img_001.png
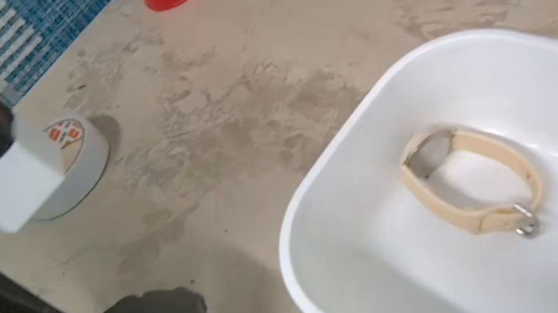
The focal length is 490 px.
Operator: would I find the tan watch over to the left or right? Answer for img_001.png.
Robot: right
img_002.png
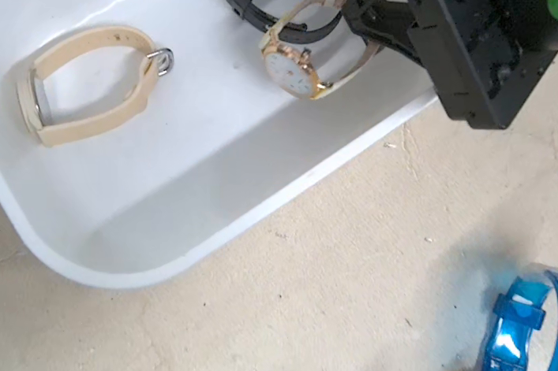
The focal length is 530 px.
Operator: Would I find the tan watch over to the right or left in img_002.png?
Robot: left
